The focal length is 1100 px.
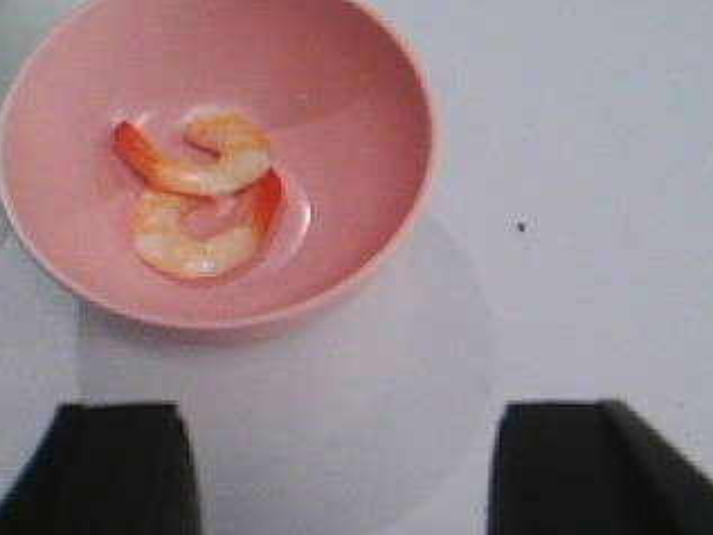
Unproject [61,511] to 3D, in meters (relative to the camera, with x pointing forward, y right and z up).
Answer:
(0.092, -0.024, -0.020)

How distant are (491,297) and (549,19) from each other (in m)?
0.128

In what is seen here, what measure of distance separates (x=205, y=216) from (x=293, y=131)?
0.145 ft

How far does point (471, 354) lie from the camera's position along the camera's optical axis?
366mm

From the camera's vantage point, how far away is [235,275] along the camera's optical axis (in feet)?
1.205

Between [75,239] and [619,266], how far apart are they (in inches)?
7.17

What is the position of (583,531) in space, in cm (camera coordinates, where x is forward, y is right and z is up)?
(9.6, 1.9, -2.2)

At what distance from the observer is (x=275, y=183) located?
0.376 m

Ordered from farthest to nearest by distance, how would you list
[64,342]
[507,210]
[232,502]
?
[507,210] → [64,342] → [232,502]

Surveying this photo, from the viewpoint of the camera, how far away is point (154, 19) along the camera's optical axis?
1.203 feet

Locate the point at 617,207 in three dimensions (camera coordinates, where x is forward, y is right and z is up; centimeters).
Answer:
(39.4, 9.2, 2.1)

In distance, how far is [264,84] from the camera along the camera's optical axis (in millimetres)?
385

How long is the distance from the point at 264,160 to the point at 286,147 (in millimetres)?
14

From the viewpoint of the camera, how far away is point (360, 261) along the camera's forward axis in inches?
13.16

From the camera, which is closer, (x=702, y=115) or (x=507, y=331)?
(x=507, y=331)

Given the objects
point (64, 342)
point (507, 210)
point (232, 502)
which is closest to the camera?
point (232, 502)

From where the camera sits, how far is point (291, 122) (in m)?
0.386

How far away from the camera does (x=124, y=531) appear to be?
89mm

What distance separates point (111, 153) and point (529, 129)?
152mm

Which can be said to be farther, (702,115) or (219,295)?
(702,115)

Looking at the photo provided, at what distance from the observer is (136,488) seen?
9.4 centimetres

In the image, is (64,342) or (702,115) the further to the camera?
(702,115)

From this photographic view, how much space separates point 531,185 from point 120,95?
0.148m
